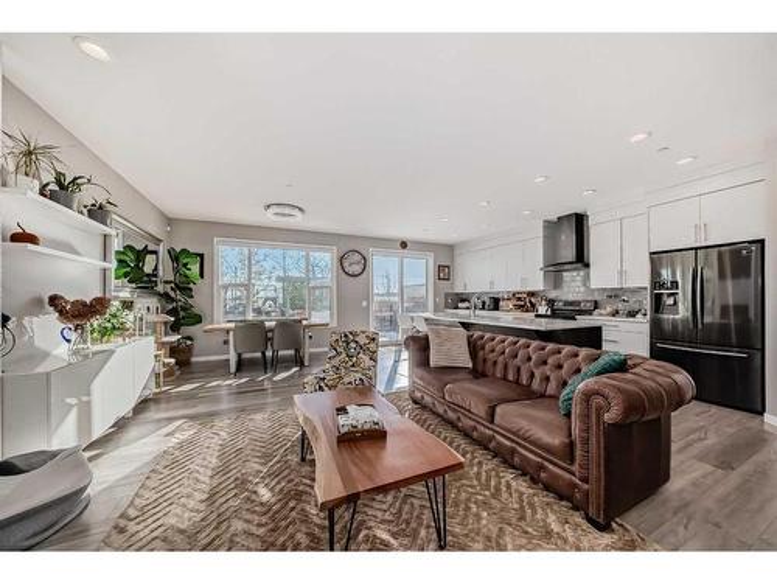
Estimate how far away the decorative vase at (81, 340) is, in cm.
231.6
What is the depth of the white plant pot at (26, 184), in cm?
182.7
